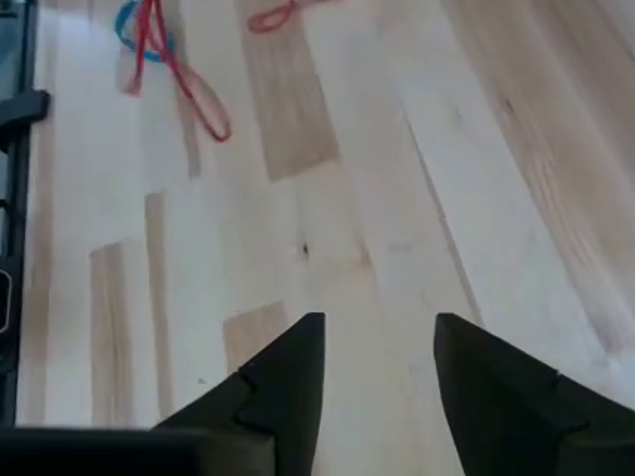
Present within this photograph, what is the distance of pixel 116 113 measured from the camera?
0.37m

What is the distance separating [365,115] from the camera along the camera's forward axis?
0.961ft

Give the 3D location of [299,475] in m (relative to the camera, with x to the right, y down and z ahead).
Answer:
(-0.003, 0.037, 0.075)

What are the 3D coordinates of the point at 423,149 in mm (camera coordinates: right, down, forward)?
(60, -50, 271)

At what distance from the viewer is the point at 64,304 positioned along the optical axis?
0.31 metres

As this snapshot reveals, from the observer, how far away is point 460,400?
0.09 meters

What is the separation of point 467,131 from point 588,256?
0.303 ft

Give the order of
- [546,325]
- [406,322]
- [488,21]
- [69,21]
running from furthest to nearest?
[69,21], [488,21], [406,322], [546,325]

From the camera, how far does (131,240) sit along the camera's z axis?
12.40 inches

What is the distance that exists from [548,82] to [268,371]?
0.832ft

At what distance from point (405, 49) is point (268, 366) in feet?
0.89

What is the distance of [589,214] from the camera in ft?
0.75

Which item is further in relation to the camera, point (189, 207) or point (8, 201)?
point (8, 201)

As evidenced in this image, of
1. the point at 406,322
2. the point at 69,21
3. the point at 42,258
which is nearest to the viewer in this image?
the point at 406,322

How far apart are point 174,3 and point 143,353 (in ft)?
0.92

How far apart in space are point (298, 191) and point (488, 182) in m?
0.11

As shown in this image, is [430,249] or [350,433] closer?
[350,433]

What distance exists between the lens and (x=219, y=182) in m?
0.31

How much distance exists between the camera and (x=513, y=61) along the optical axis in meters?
0.27

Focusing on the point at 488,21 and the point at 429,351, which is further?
the point at 488,21

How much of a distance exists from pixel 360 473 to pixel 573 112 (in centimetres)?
21.2

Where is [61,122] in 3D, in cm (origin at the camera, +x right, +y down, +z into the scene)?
(-19.9, -8.9, 38.3)

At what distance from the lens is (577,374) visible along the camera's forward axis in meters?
0.20
